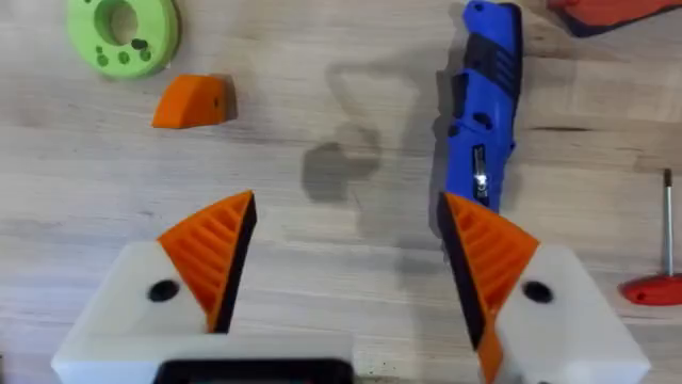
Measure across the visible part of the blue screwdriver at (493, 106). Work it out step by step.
True size ≈ 4.8 cm
Opposite edges: (454, 102), (516, 109)
Size in pixels = √((516 − 454)² + (109 − 102)²) = 62 px
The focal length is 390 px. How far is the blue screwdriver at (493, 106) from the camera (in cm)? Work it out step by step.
Depth = focal length × true size / size in pixels = 390 × 4.8 / 62 = 30.2 cm
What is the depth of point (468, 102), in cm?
30.7
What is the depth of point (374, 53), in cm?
33.5
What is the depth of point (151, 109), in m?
0.355
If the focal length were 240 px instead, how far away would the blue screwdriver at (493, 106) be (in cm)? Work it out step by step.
Depth = focal length × true size / size in pixels = 240 × 4.8 / 62 = 18.6 cm
